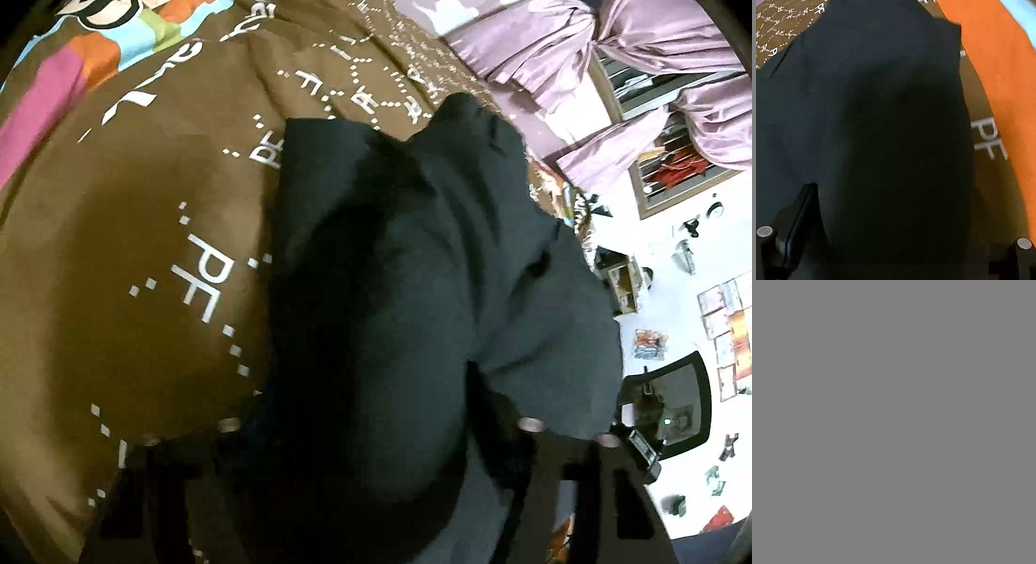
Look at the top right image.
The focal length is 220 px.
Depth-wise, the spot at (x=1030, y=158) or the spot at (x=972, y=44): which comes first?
Between the spot at (x=1030, y=158) and the spot at (x=972, y=44), the one that comes first in depth is the spot at (x=1030, y=158).

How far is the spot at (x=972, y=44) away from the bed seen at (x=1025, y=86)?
The Euclidean distance from the spot at (x=972, y=44) to the bed seen at (x=1025, y=86) measures 65 mm.

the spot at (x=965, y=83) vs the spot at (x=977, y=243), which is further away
Out of the spot at (x=965, y=83) and the spot at (x=977, y=243), the one further from the camera is the spot at (x=965, y=83).

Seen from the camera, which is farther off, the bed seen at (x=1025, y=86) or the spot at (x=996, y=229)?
When the bed seen at (x=1025, y=86) and the spot at (x=996, y=229) are compared by camera distance, the farther is the bed seen at (x=1025, y=86).

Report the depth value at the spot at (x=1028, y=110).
Along the camera's viewing axis, the spot at (x=1028, y=110) is 146 mm out.

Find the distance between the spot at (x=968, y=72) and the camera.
In this image, the depth of the spot at (x=968, y=72) is roughly 176 mm.

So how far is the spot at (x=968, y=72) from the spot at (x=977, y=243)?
Straight-line distance, the spot at (x=968, y=72) to the spot at (x=977, y=243): 142 mm.

